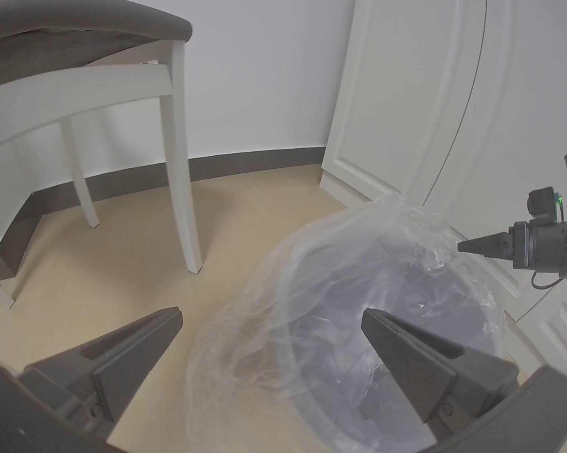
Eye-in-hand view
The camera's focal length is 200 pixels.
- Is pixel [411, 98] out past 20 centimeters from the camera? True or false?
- True.
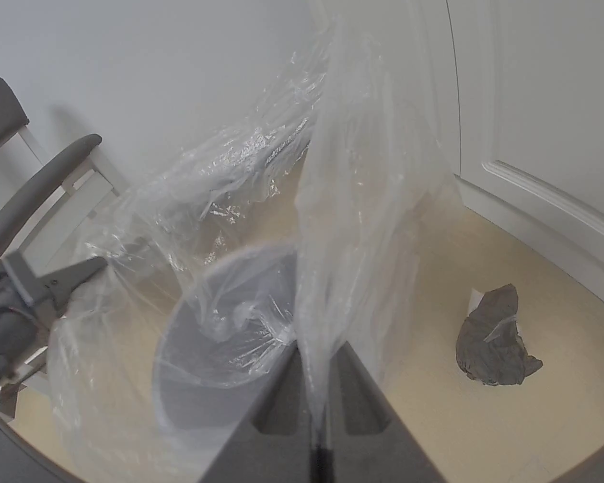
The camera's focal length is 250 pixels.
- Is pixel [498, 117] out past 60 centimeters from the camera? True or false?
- False.
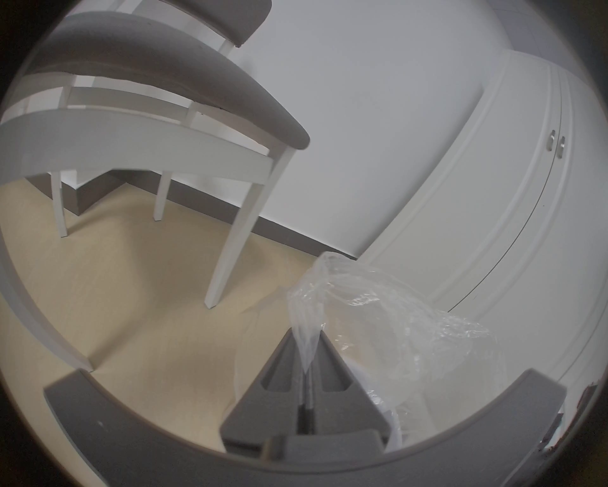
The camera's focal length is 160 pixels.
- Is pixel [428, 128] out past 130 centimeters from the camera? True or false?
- False.
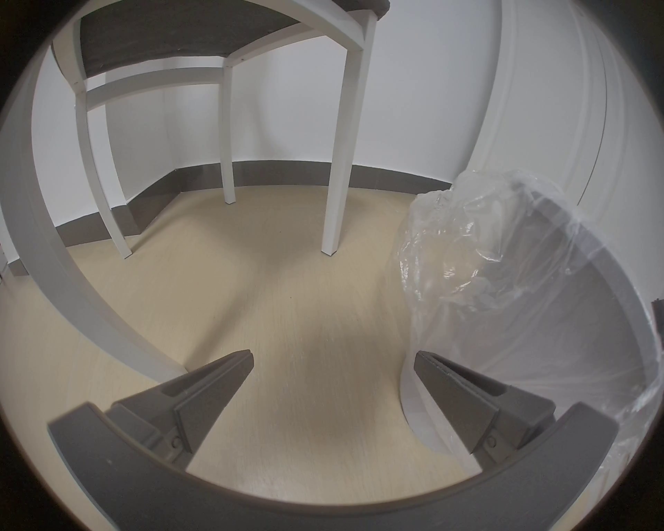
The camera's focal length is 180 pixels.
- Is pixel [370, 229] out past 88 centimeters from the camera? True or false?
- False.
